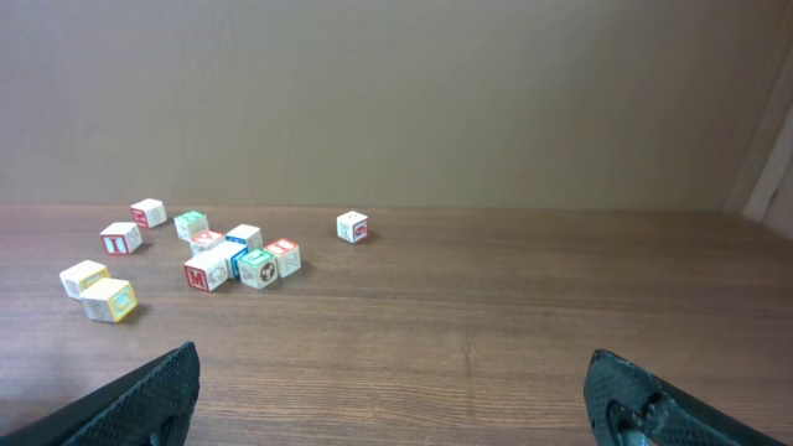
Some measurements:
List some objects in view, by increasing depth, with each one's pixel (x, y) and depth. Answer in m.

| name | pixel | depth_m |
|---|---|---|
| white letter block | [110, 300] | 0.377 |
| white letter block | [84, 274] | 0.407 |
| white letter block | [205, 271] | 0.420 |
| white letter block | [258, 268] | 0.429 |
| white letter block | [232, 252] | 0.448 |
| white letter block | [286, 252] | 0.453 |
| white letter block | [203, 240] | 0.472 |
| white letter block | [249, 236] | 0.484 |
| white letter block | [123, 238] | 0.492 |
| white letter block | [188, 224] | 0.520 |
| white letter block | [352, 227] | 0.520 |
| white letter block | [150, 213] | 0.560 |

